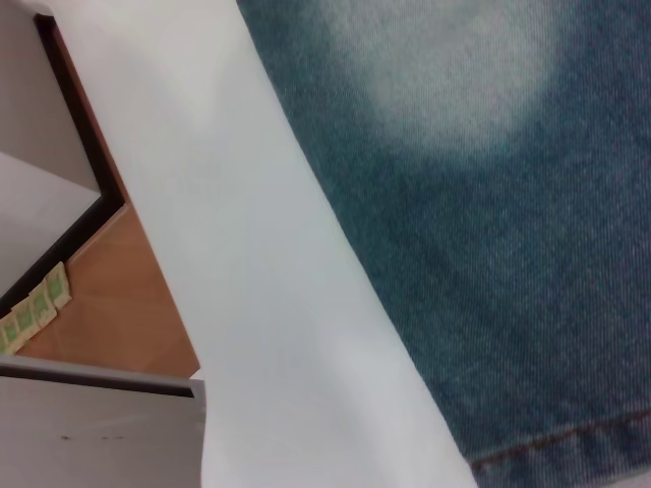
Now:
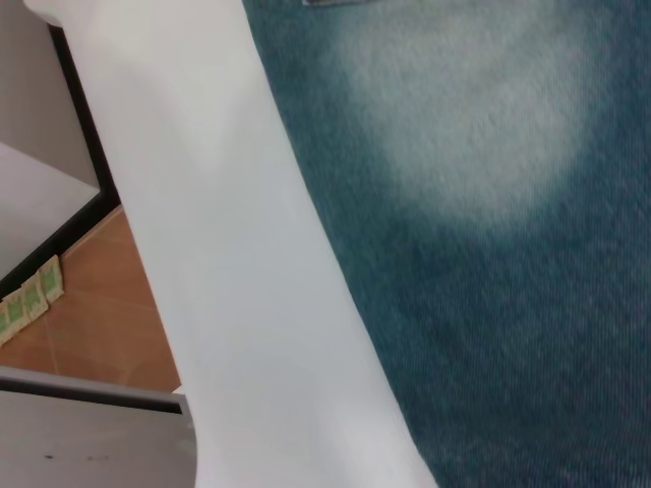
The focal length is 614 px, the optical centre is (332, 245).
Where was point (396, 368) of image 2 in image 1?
[389, 293]
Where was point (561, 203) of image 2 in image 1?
[538, 123]
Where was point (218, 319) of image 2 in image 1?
[218, 268]
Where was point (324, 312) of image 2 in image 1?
[319, 250]
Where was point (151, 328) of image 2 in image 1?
[159, 327]
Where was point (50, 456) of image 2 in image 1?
[66, 437]
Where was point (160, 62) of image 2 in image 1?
[148, 34]
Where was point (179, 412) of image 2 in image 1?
[191, 396]
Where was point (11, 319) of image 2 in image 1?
[21, 328]
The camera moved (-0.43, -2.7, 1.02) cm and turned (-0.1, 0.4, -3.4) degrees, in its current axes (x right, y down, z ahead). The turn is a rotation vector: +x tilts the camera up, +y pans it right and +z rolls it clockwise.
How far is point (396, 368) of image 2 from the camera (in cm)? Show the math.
Same point in image 1: (389, 293)
Lens distortion: small
Corrected for the turn = (389, 293) rotated by (0.1, -0.4, 3.4) degrees = (382, 295)
Disparity in y = 295 − 368 = -73 px
Pixels from centre = 295 − 245 = 50 px
Depth = (focal length × move down − pixels from centre × move ahead) / disparity = (614 × (-2.7) − 50 × 1.02) / (-73) = (-1657.8 − 51) / (-73) = -1708.8 / (-73) = 23.4 cm
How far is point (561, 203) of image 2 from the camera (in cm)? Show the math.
Same point in image 1: (538, 123)
Lens distortion: small
Corrected for the turn = (538, 123) rotated by (0.1, -0.4, 3.4) degrees = (540, 134)
Disparity in y = 134 − 203 = -69 px
Pixels from centre = 134 − 245 = -111 px
Depth = (focal length × move down − pixels from centre × move ahead) / disparity = (614 × (-2.7) − (-111) × 1.02) / (-69) = (-1657.8 − (-113.22)) / (-69) = -1544.58 / (-69) = 22.4 cm
